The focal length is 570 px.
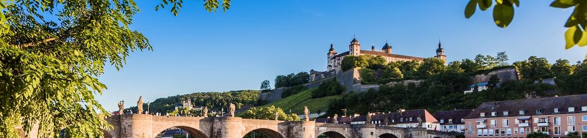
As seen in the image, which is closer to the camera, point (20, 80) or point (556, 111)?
point (20, 80)

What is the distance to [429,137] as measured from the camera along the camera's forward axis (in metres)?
69.1

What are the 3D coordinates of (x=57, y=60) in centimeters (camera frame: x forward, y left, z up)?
(1105, 460, 17)

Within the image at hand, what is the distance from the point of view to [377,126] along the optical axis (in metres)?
64.2

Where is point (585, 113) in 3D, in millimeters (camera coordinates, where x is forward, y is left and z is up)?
(58750, -30179, -4635)

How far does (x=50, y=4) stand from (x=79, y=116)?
2.84 meters

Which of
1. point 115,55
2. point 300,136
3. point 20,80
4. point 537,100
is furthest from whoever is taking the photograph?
point 537,100

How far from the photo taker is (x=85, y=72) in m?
12.9

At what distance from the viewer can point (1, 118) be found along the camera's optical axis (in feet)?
38.2

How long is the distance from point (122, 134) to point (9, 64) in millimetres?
31712

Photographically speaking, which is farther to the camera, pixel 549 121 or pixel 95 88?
pixel 549 121

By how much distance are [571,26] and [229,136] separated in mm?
47198

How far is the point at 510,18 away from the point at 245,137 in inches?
2913

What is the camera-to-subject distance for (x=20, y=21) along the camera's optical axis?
45.3 ft

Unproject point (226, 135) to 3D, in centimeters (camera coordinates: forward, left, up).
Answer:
(4862, 575, -569)

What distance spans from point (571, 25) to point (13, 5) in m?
12.6

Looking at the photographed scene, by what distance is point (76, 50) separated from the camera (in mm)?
12352

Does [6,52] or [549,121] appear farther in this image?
[549,121]

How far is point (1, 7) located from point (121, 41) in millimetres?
5004

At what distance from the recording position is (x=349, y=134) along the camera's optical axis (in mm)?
61562

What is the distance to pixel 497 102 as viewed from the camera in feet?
229

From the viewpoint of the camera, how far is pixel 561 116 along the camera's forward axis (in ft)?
201

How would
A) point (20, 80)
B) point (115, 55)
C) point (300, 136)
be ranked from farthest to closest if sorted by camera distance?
1. point (300, 136)
2. point (115, 55)
3. point (20, 80)
